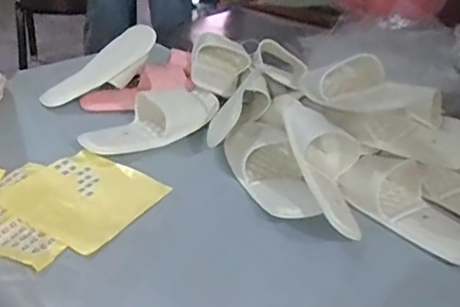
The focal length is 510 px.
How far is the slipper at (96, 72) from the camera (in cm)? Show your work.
Edge pixels: (46, 106), (151, 27)
Physical span parallel to the image plane ≈ 23.8 cm
Span in the image = √((151 - 46)² + (106 - 27)²) = 131 px
Distance from the camera = focal length × physical span / span in the image = 510 × 23.8 / 131 = 92.7 cm
